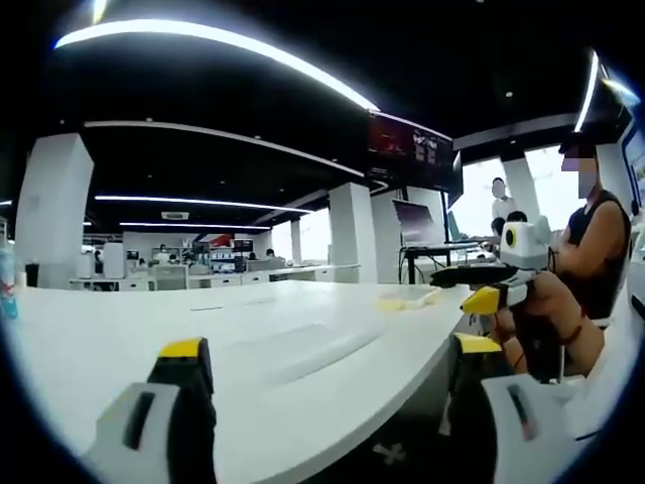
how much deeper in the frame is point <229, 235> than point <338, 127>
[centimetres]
292 centimeters.
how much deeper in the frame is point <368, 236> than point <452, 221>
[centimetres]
330 centimeters.
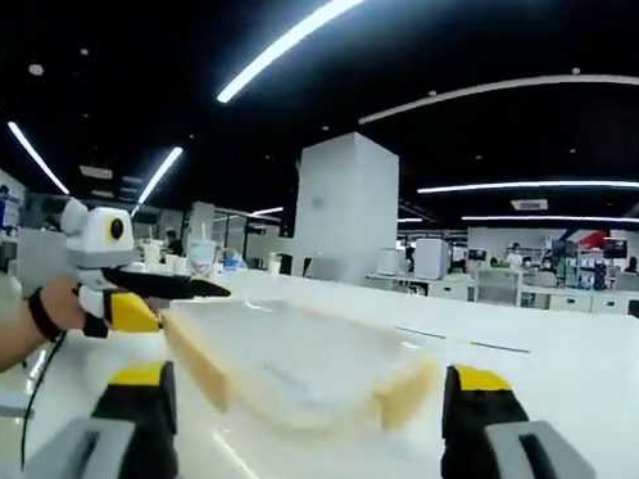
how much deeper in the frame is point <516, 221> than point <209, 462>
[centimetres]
461 centimeters.
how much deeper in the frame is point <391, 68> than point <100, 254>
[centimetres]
213 centimeters.
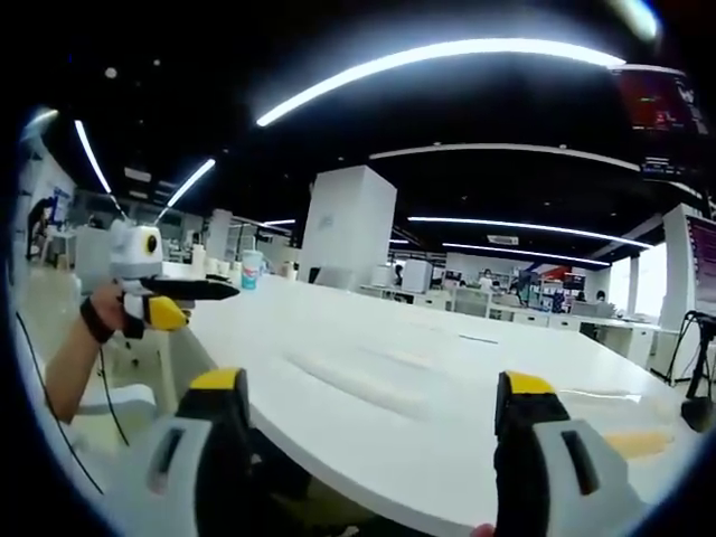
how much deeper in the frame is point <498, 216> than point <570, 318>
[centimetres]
268 centimeters.
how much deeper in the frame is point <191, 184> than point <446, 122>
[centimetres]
177 centimeters.
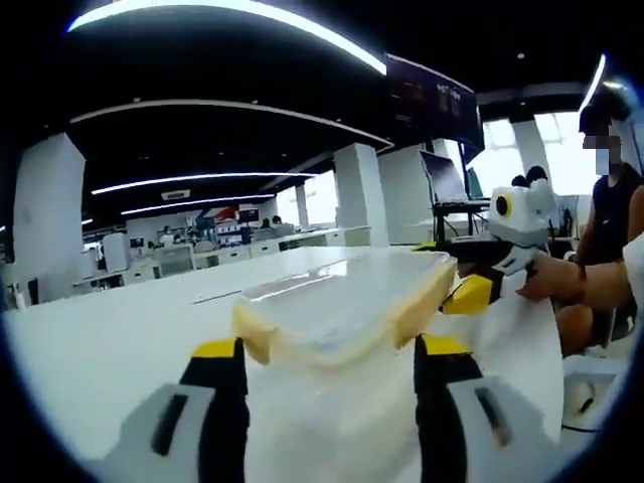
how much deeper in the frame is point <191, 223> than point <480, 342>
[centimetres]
517 centimeters.
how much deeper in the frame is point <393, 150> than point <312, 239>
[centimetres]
138 centimeters.
